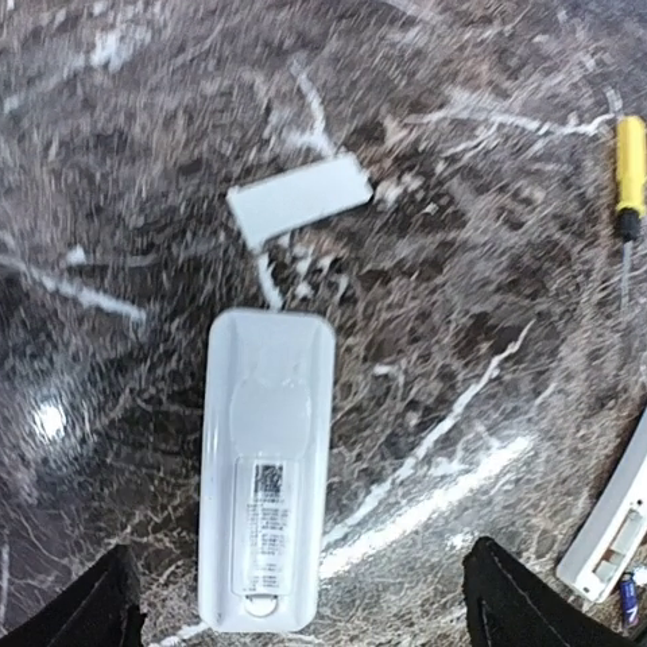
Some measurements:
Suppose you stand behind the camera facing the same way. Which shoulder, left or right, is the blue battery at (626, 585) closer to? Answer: Right
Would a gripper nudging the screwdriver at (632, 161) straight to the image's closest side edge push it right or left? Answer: Right
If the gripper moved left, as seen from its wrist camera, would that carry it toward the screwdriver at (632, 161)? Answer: No
